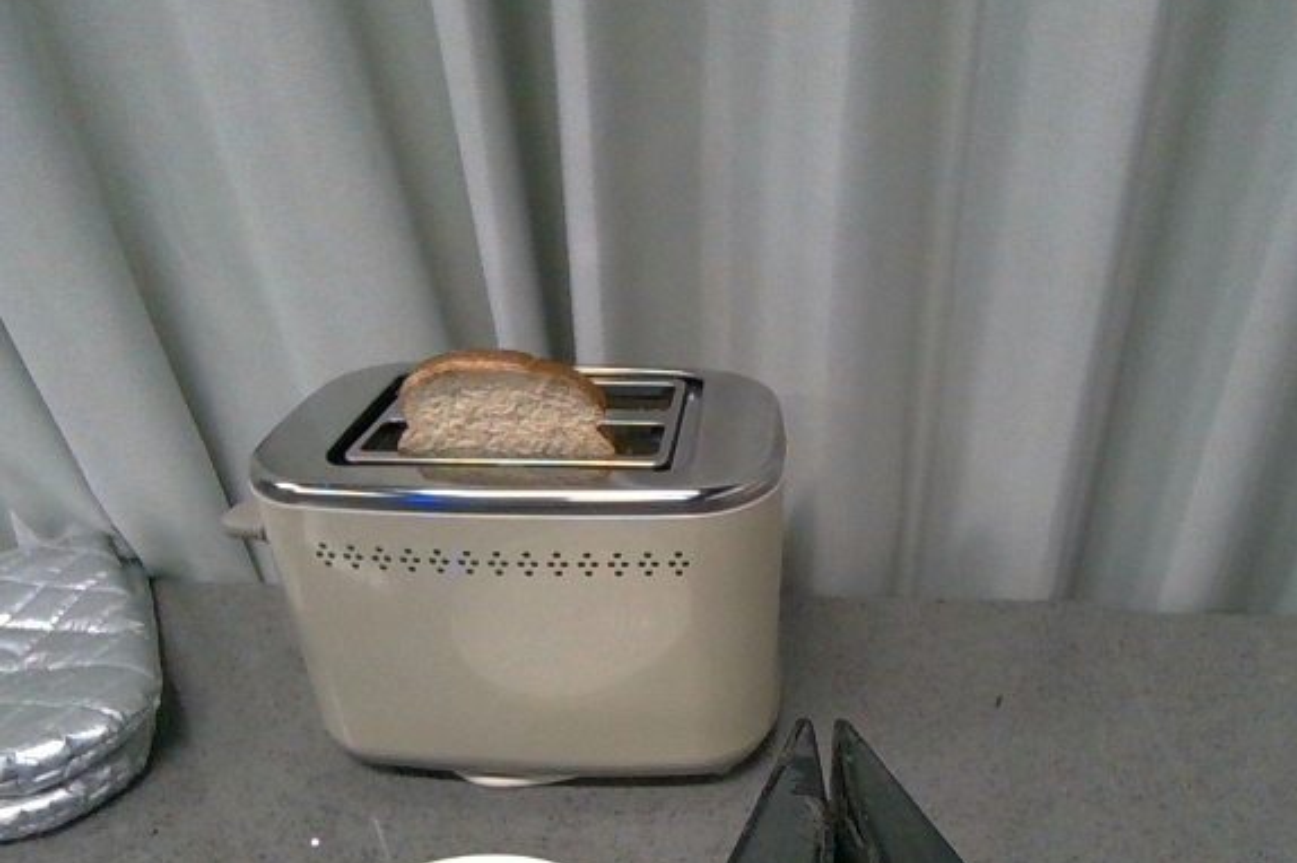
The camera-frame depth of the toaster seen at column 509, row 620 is 16.5in.
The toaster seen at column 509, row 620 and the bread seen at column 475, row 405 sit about 3.9in from each other.
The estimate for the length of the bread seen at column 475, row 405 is 3.6in.
